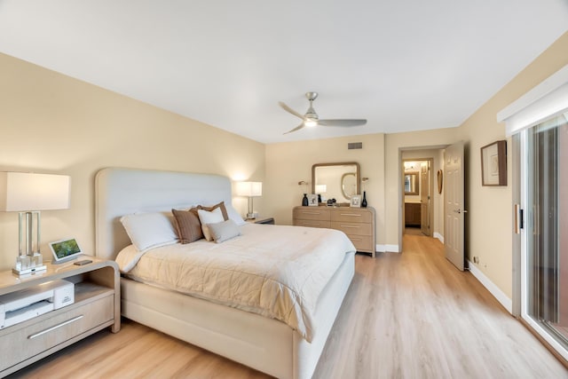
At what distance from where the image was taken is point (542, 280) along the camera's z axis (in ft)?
7.07

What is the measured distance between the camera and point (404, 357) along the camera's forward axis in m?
1.82

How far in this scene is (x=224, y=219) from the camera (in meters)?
3.09

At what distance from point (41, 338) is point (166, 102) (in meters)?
2.55

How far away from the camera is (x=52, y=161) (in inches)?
86.4

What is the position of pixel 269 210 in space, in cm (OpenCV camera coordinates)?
(-35, 51, 568)

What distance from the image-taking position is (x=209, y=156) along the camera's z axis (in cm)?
400

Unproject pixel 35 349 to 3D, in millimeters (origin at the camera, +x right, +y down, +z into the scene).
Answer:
(-1770, 1136, 1677)

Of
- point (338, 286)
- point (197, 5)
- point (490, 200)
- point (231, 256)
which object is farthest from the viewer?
point (490, 200)

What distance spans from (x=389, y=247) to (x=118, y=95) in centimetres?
501

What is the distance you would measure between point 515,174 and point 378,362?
221 cm

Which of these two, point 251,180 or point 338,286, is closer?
point 338,286

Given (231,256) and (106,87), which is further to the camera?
(106,87)

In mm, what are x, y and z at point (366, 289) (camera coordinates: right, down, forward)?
(1063, 1284, 3020)

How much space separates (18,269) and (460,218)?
513cm

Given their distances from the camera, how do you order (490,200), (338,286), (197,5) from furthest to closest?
1. (490,200)
2. (338,286)
3. (197,5)

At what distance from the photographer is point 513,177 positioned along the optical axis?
2355 millimetres

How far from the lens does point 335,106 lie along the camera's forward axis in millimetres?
3121

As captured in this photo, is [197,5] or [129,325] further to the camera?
[129,325]

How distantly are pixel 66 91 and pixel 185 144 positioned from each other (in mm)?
1451

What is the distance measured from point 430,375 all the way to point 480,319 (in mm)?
1126

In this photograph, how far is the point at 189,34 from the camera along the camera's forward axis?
67.1 inches

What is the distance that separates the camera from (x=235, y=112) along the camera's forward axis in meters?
3.37
